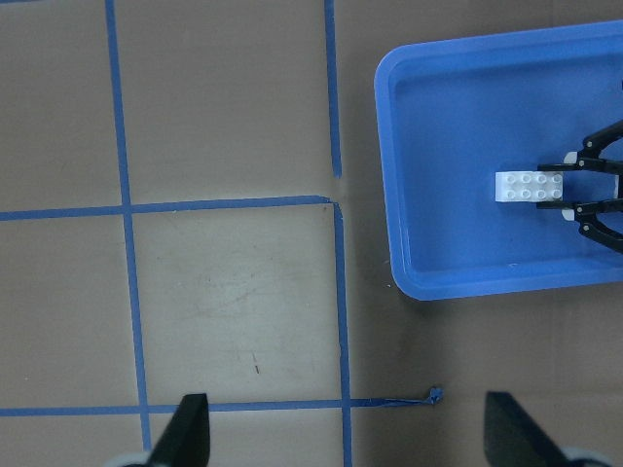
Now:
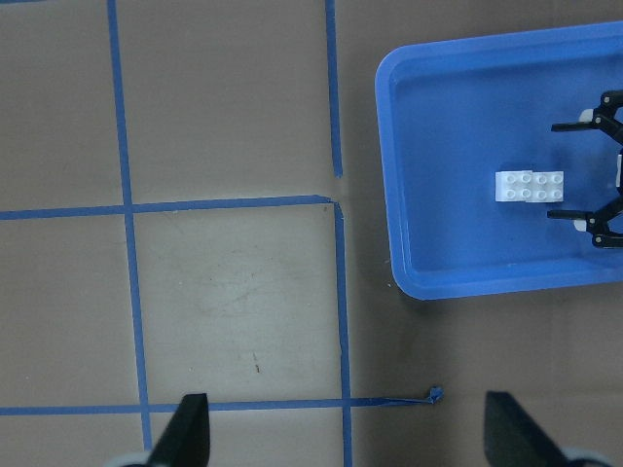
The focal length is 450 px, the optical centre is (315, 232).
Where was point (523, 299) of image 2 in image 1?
[523, 299]
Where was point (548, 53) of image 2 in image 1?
[548, 53]
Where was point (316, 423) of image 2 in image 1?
[316, 424]
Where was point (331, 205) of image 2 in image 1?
[330, 205]
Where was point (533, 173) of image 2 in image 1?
[533, 173]
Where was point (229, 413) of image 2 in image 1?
[228, 413]
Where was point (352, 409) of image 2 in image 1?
[352, 409]
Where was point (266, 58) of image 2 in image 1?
[265, 58]
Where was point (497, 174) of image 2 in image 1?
[497, 174]
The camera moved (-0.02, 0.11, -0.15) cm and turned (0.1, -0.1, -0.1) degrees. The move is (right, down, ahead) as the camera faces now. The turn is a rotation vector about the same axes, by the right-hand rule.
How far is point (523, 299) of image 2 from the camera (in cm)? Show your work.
Same point in image 1: (523, 299)
Lens distortion: small
Without the rotation = (523, 299) rotated by (-0.1, 0.1, 0.1) degrees = (524, 300)
Disparity in x = 524 - 523 = 1 px, too small to triangulate
Estimated depth ≈ 51.4 cm
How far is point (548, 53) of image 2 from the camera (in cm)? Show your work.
Same point in image 1: (548, 53)
Lens distortion: small
Without the rotation = (548, 53) rotated by (-0.1, 0.1, 0.1) degrees = (549, 54)
Disparity in x = 549 - 548 = 1 px, too small to triangulate
Estimated depth ≈ 48.0 cm
